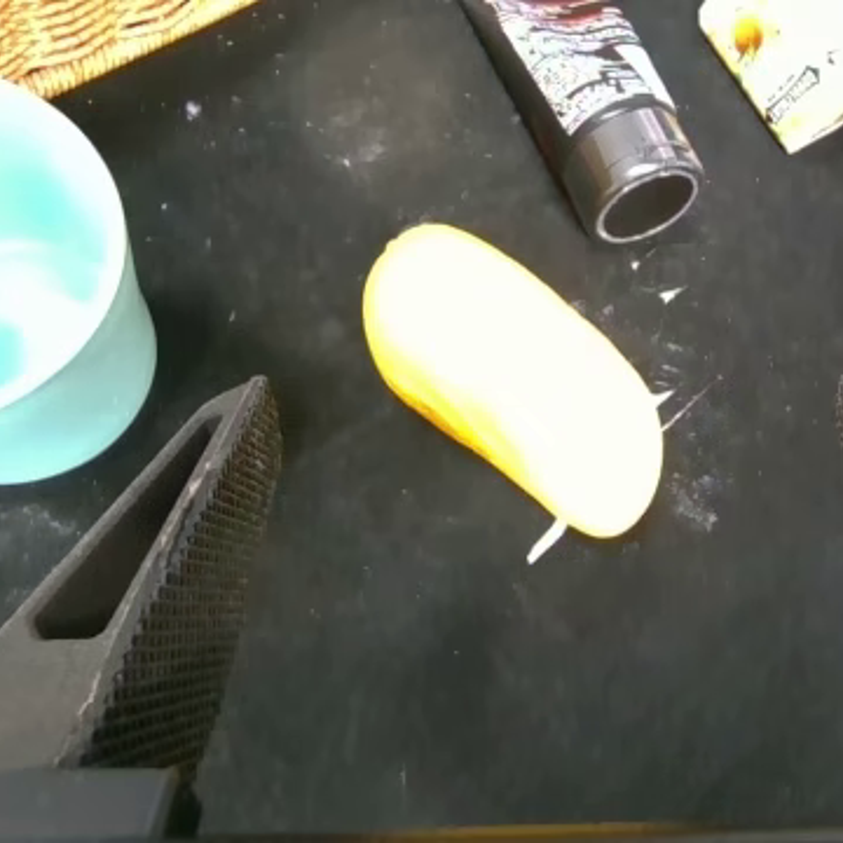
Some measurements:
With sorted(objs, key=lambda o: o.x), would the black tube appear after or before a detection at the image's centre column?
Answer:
After
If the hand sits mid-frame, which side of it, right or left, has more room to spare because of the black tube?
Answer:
Left
